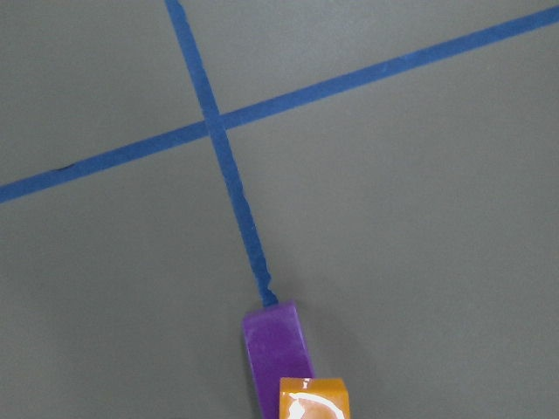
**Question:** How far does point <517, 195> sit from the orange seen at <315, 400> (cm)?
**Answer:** ~16.8 cm

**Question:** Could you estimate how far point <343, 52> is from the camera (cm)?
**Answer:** ~25.0 cm

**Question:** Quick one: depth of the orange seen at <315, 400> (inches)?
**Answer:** ~7.4 in

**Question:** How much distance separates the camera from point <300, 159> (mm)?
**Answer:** ~246 mm

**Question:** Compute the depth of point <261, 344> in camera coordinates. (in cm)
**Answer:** ~21.8 cm

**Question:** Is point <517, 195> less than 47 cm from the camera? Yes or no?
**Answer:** yes

